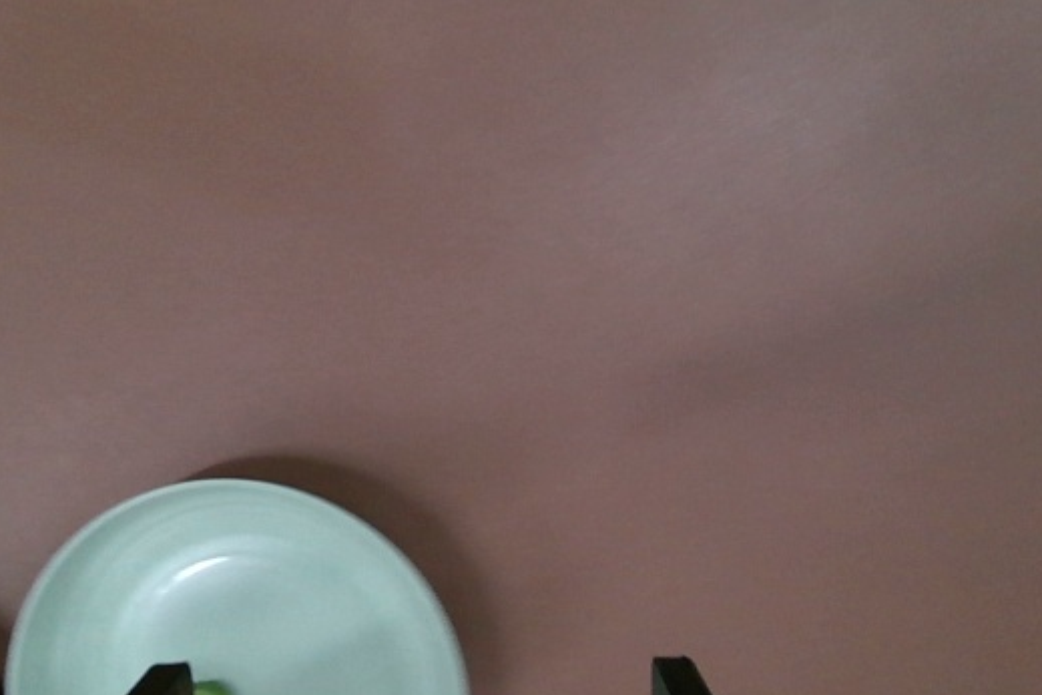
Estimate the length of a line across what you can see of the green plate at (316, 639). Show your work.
True size ≈ 19.5 cm
Opposite edges: (9, 672), (464, 672)
Size in pixels = 464 - 9 = 455 px
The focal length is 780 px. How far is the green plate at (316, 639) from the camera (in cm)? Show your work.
Distance = focal length × true size / size in pixels = 780 × 19.5 / 455 = 33.4 cm
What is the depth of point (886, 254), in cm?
32.8
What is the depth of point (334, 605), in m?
0.344
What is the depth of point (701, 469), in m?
0.338
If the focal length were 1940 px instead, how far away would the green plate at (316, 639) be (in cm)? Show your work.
Distance = focal length × true size / size in pixels = 1940 × 19.5 / 455 = 83.1 cm
